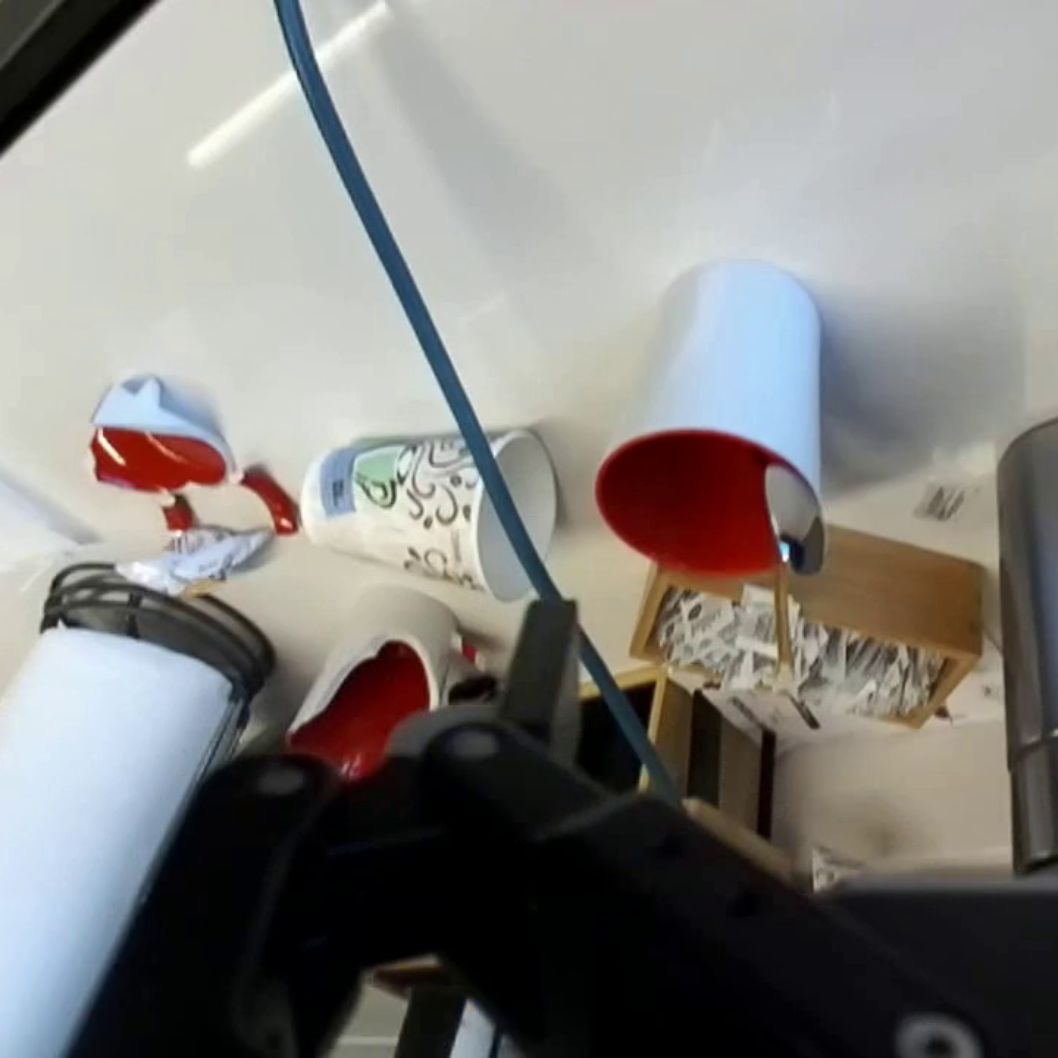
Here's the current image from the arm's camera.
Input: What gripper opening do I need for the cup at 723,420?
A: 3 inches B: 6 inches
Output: A: 3 inches
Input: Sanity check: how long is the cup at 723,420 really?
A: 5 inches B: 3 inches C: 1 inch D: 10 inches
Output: A: 5 inches
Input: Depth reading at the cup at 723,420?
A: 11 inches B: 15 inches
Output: B: 15 inches
